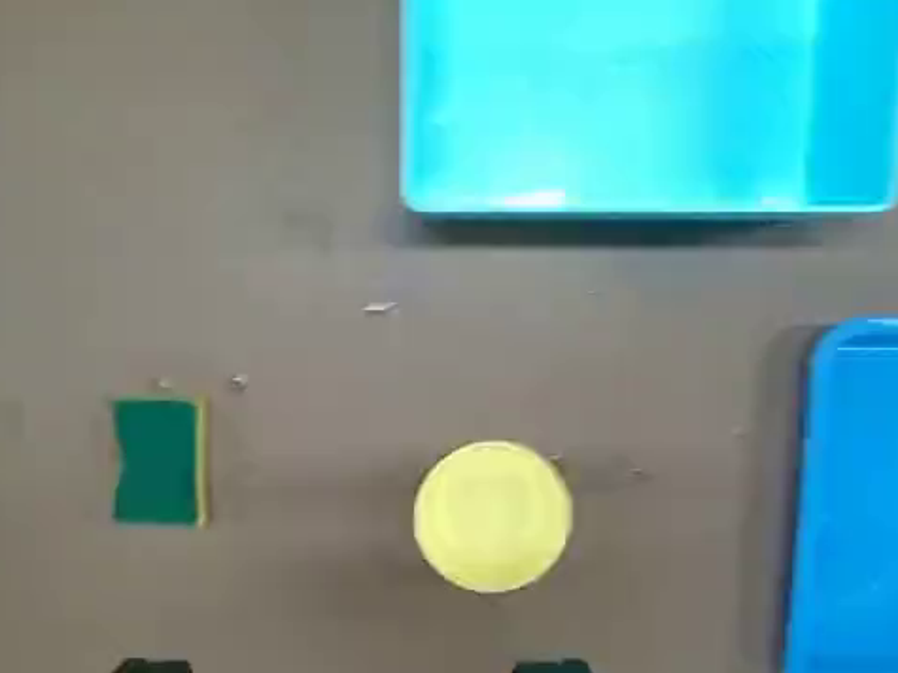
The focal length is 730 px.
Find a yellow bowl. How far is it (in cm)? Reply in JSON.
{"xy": [494, 503], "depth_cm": 60.1}
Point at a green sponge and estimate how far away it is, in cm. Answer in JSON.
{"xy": [161, 430], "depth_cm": 60.4}
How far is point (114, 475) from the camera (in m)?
0.612
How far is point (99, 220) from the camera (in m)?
0.580
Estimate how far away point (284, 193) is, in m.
0.575
